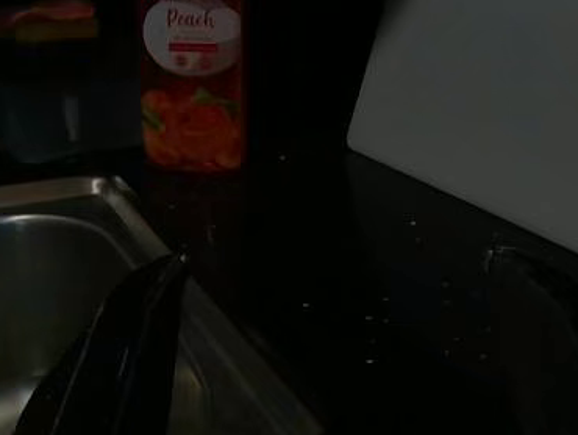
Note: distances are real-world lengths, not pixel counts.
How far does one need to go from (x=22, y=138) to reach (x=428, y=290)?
38.4 cm

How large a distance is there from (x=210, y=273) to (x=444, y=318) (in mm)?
144

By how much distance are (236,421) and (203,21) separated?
31.1cm

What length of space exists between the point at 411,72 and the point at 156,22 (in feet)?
0.743

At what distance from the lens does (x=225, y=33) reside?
494mm

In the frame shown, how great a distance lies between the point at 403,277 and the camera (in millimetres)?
387

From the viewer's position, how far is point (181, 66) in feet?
1.652

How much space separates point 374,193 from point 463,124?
0.092m

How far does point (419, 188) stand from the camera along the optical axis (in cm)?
52.6

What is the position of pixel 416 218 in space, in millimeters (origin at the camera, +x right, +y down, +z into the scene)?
(94, -1, 471)

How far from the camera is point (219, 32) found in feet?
1.617

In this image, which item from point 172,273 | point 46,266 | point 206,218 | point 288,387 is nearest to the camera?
point 172,273

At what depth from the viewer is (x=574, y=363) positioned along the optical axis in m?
0.082

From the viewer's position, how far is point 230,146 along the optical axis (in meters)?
0.533

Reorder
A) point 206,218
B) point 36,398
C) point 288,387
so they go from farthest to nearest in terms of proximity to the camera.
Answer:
point 206,218 > point 288,387 > point 36,398

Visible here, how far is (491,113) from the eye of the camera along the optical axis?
49.0 cm

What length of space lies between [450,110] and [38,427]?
49.5 cm

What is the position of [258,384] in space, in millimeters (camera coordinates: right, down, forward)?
(-16, 83, 324)

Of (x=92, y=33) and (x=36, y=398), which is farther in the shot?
(x=92, y=33)

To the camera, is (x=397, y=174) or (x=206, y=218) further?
(x=397, y=174)

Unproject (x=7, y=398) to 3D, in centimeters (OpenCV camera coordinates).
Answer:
(-25.3, 16.1, 57.6)

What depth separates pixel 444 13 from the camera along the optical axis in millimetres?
533

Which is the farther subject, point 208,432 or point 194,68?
point 194,68
